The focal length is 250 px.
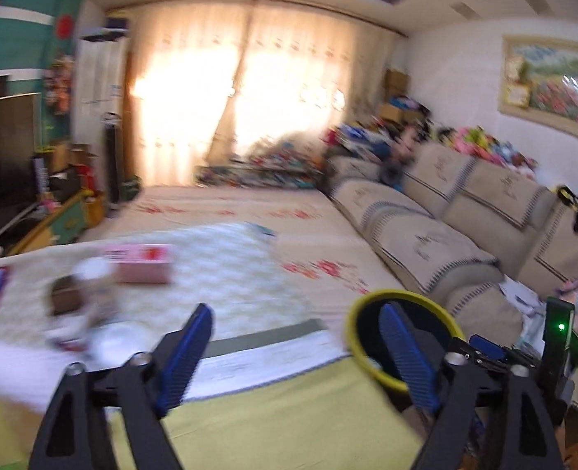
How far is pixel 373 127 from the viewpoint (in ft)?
8.25

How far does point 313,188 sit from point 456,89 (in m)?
1.81

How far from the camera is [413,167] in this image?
6.618 feet

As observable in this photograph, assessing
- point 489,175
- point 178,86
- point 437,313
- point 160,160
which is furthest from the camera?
point 160,160

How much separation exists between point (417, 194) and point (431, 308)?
67.77 inches

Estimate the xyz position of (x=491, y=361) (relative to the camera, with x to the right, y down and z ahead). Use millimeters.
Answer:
(187, 116, 156)

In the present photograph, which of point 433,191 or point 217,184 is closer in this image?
point 433,191

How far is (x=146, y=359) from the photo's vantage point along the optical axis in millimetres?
73

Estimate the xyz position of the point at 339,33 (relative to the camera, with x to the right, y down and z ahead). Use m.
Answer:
(0.548, -2.253, 2.124)

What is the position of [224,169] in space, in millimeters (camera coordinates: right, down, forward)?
(-677, -685, 2532)

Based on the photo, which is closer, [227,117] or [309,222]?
[309,222]

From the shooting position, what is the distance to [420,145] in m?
2.03

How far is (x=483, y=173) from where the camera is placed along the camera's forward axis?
4.352 ft

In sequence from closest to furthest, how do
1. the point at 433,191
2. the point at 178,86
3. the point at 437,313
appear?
1. the point at 437,313
2. the point at 433,191
3. the point at 178,86

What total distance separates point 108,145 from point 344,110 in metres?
2.48

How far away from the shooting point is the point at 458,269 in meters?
0.95

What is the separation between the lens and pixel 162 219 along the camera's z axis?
5.419 ft

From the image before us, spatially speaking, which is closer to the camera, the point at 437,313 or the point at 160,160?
the point at 437,313

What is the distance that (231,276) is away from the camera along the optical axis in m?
0.38

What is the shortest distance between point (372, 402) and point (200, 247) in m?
0.35

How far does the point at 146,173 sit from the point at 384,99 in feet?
9.42

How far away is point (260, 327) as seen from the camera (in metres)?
0.30

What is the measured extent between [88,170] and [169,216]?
98.2cm
